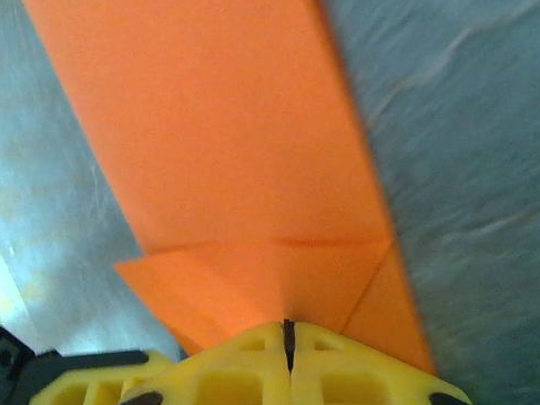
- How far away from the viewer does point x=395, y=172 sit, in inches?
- 2 inches
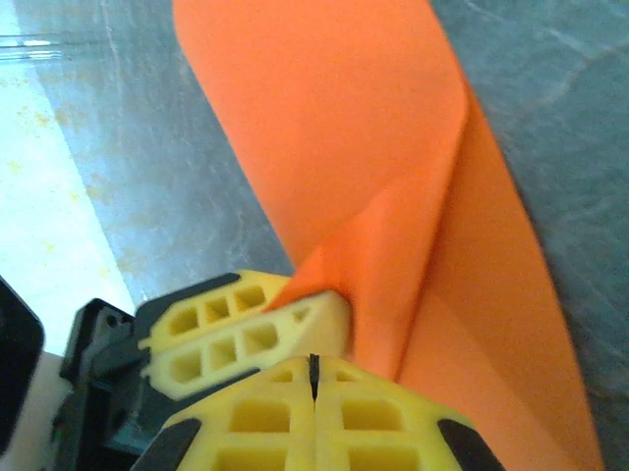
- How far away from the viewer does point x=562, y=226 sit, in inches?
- 3 inches
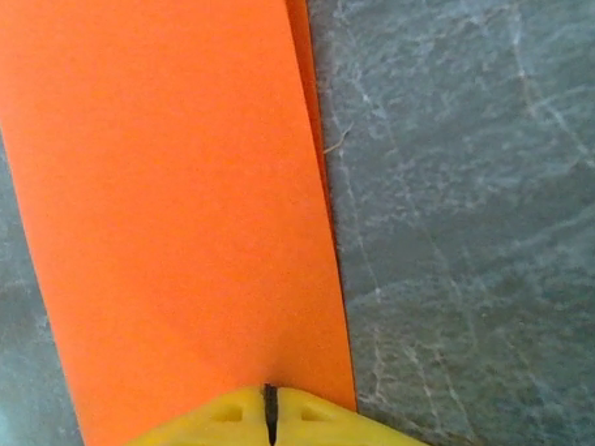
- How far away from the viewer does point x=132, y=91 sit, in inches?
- 4 inches
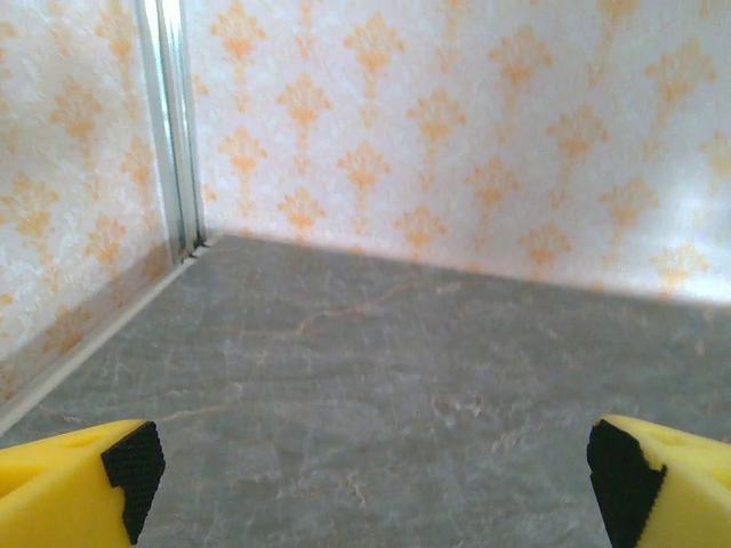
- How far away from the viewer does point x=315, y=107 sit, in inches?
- 19 inches
